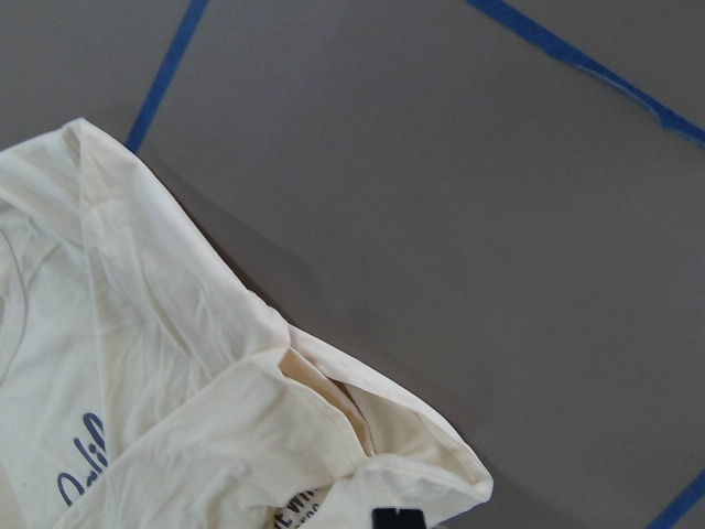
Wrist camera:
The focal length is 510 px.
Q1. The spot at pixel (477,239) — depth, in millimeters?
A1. Close to 295 millimeters.

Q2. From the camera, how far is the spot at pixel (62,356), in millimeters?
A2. I'd say 361 millimeters.

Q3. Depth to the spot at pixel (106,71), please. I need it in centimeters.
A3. Maybe 32.5 centimeters.

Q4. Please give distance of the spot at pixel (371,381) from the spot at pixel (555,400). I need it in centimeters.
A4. Straight line: 11.0 centimeters.

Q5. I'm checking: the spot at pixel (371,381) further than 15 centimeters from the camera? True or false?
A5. True

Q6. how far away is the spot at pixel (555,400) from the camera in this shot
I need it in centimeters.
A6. I'd estimate 30.2 centimeters.

